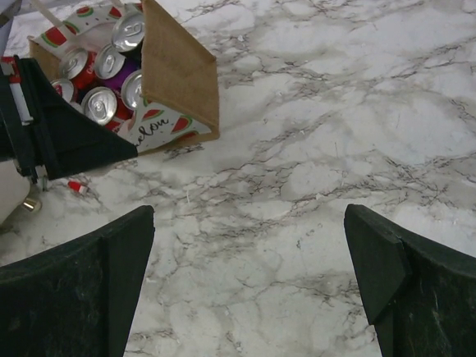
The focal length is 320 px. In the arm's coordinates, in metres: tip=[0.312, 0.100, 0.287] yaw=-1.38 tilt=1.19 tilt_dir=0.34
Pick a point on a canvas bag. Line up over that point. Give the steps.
Canvas bag: pixel (176, 74)
Going straight down, the gripper lands at: (333, 243)
Offset right in the image ≈ -0.151 m
Offset up in the image ≈ 0.193 m
Image right, in the arm's axes = (cos(yaw), sin(yaw)) = (cos(-1.38), sin(-1.38)) = (0.190, -0.982)
Image up, in the arm's axes = (-sin(yaw), cos(yaw)) = (0.982, 0.190)
Move = offset right · image right + offset up · image up = -0.151 · (0.190, -0.982) + 0.193 · (0.982, 0.190) = (0.161, 0.185) m
Goal = tip + move = (0.312, 0.100) + (0.161, 0.185) = (0.473, 0.285) m
Distance to move = √(0.161² + 0.185²) = 0.245 m
Lined up to begin with (within 0.02 m)? 0.245 ≥ 0.02, so no
